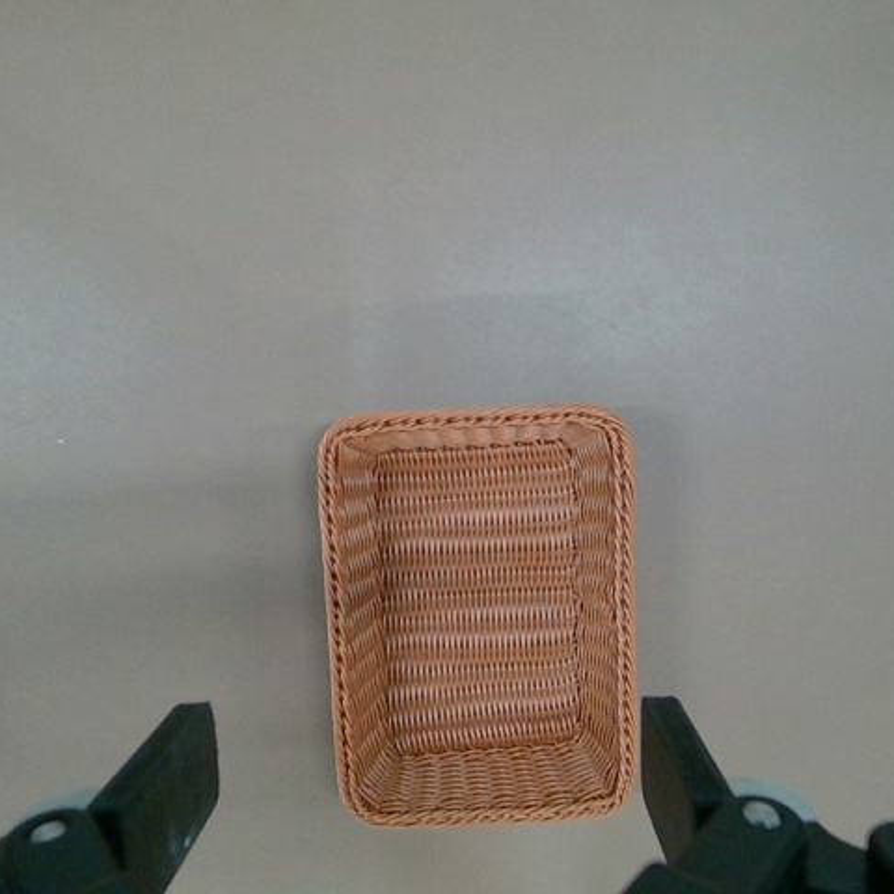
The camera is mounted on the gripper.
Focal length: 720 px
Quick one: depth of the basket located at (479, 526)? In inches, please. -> 24.5
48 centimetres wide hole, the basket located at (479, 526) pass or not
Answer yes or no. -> Yes.
